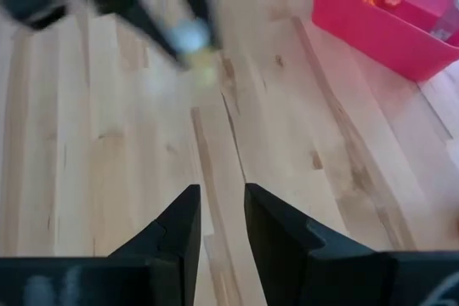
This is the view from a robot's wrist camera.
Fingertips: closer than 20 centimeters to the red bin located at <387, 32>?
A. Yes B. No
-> B
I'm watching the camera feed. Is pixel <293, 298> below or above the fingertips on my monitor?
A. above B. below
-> B
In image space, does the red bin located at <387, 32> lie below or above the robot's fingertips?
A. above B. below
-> A
